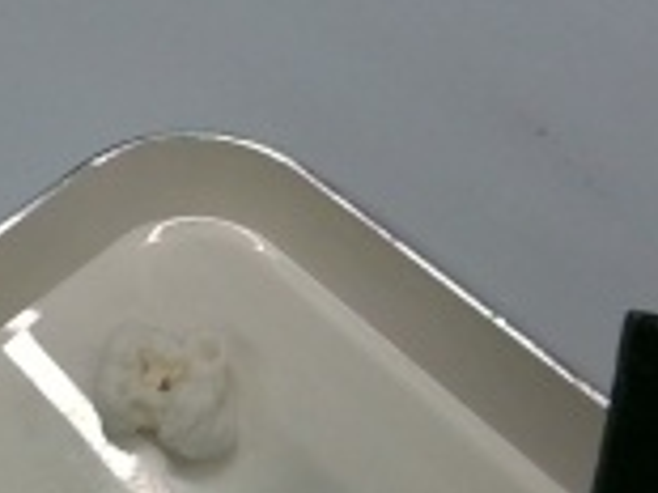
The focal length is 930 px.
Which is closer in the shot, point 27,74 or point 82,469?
point 82,469

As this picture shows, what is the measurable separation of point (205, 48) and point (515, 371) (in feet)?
0.344

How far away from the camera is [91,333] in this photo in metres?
0.171

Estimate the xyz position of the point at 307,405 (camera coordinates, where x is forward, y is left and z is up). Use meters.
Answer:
(0.168, 0.004, -0.028)

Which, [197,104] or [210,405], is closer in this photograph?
[210,405]

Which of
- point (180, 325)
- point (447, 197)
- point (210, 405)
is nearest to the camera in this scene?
point (210, 405)

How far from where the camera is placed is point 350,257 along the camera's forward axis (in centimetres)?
17.4

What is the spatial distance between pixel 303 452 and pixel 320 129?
0.075m

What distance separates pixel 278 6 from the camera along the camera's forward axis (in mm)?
227

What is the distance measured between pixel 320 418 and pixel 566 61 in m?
0.104

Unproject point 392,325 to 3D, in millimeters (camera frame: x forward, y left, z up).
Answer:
(174, -11, -14)

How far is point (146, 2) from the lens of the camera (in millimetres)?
225

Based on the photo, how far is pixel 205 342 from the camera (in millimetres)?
161

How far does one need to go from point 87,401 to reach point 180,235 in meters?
0.040

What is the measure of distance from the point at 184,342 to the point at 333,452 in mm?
32

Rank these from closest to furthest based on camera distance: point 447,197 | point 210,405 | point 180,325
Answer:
point 210,405 < point 180,325 < point 447,197

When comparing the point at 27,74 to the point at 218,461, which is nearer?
the point at 218,461

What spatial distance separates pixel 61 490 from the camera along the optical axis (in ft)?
0.505

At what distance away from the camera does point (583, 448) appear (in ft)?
0.518

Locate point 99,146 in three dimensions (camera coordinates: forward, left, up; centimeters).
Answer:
(19.9, 5.0, 2.2)

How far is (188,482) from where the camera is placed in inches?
6.19

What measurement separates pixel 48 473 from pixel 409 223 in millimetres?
87

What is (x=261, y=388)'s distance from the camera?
168 millimetres
